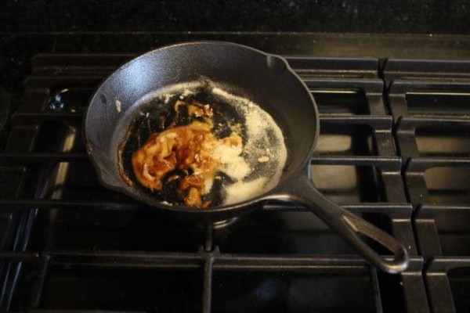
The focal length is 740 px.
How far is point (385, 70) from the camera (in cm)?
73.9
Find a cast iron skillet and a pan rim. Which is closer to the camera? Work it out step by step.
Cast iron skillet: at (244, 84), depth ≈ 73.2 cm
Pan rim: at (219, 207), depth ≈ 58.7 cm
Compare the depths: 58.7 < 73.2
Closer to the camera: pan rim
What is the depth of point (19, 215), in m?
0.650
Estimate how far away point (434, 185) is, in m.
0.692
